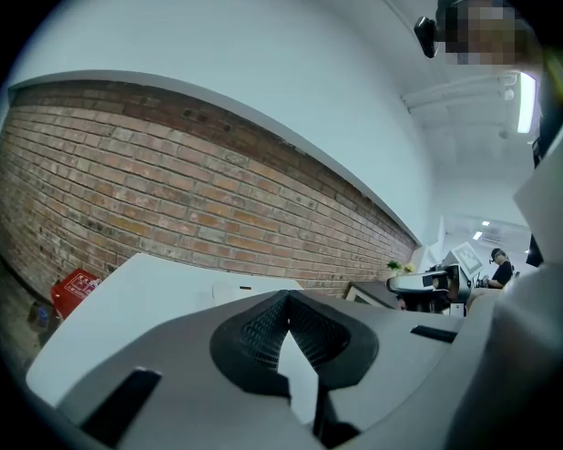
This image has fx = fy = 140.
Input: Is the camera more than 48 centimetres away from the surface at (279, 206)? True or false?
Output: true
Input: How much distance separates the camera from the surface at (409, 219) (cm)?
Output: 114.6 centimetres
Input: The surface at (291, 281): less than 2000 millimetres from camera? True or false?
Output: true
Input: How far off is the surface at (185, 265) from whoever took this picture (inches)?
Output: 20.2 inches
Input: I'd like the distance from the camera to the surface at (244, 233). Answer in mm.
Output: 612 millimetres
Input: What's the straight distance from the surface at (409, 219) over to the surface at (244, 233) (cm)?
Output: 163.0 centimetres
